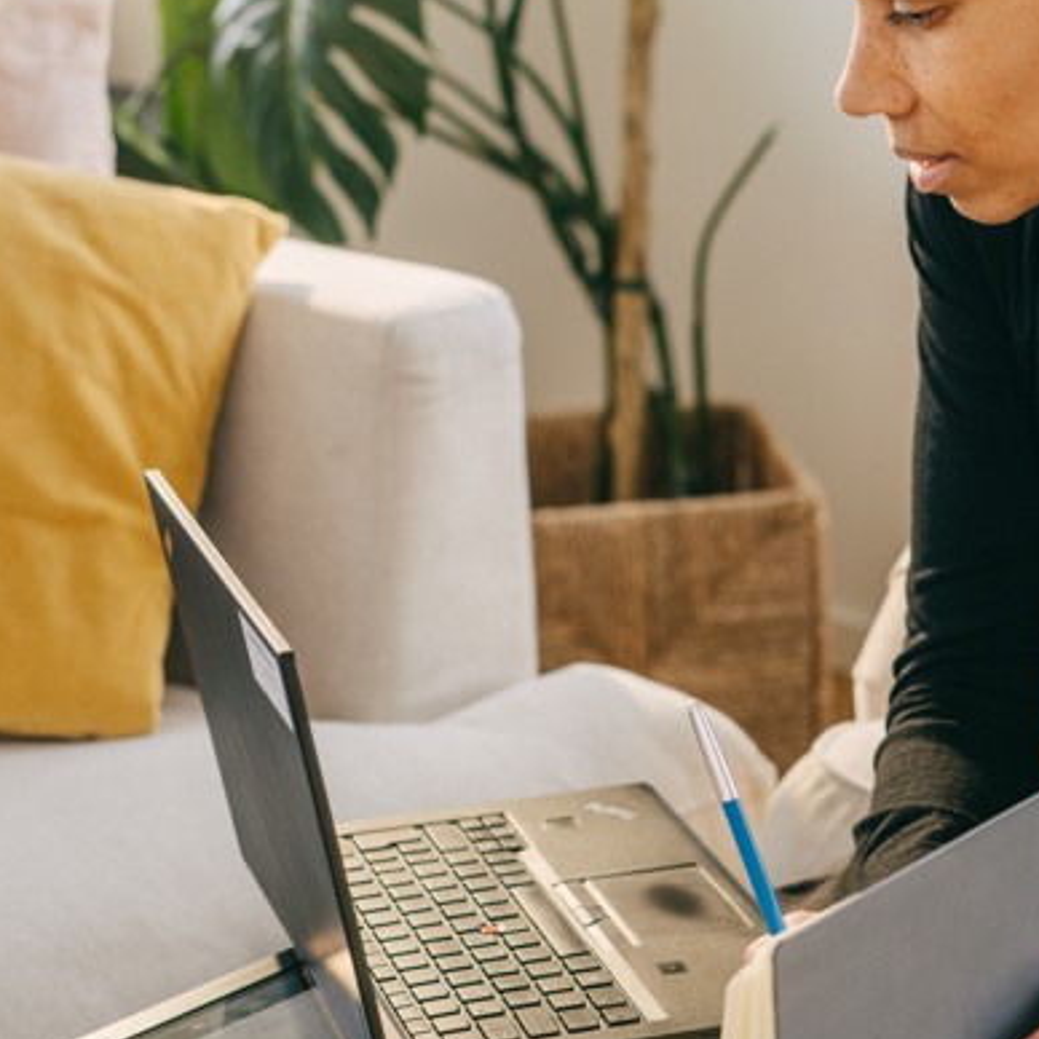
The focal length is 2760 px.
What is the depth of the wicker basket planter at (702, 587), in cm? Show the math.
Edges: (758, 413), (761, 749)
Real size across the view ≈ 29.4 cm
Apparent size = √((761 − 758)² + (749 − 413)²) = 336 px
Distance = focal length × real size ÷ apparent size = 2760 × 29.4 ÷ 336 = 241.5 cm
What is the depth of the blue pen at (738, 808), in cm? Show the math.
Edges: (694, 705), (780, 934)
Real size across the view ≈ 9.5 cm
Apparent size = √((780 − 694)² + (934 − 705)²) = 245 px
Distance = focal length × real size ÷ apparent size = 2760 × 9.5 ÷ 245 = 107.0 cm
